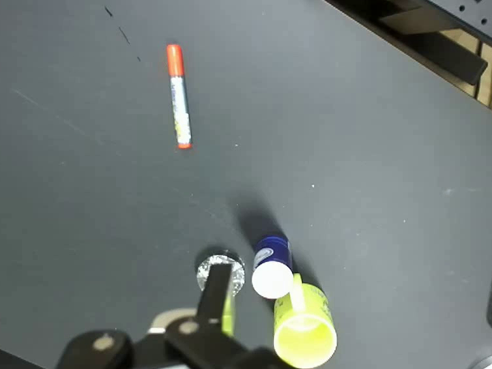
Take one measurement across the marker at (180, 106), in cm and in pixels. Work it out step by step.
True size ≈ 13.2 cm
Opposite edges: (173, 44), (185, 149)
Apparent size = √((185 - 173)² + (149 - 44)²) = 106 px
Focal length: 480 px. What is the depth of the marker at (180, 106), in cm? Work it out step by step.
Distance = focal length × true size / apparent size = 480 × 13.2 / 106 = 59.8 cm
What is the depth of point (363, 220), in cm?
70.0
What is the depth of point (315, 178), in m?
0.68
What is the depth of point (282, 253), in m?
0.64
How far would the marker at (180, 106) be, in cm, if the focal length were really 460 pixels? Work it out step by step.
Distance = focal length × true size / apparent size = 460 × 13.2 / 106 = 57.3 cm
